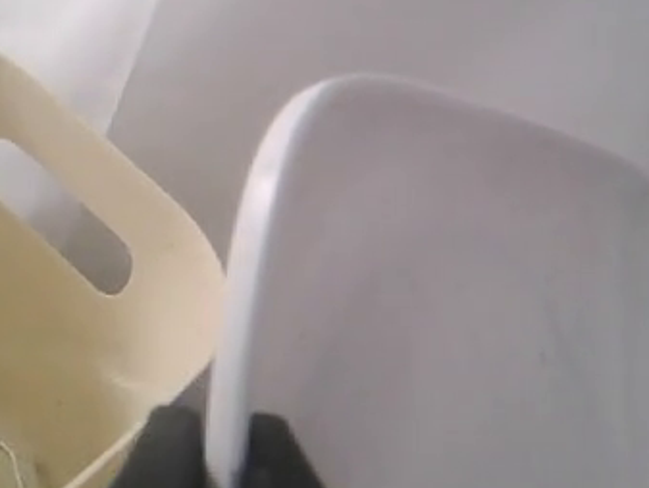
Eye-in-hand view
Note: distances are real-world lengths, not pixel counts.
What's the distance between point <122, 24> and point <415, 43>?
~12.4 cm
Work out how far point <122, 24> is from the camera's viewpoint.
~39.3 cm
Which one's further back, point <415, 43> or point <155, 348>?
Point <415, 43>
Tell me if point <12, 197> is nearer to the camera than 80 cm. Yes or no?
Yes
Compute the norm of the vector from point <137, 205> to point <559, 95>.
~15.8 cm
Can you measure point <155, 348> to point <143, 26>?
~14.9 cm
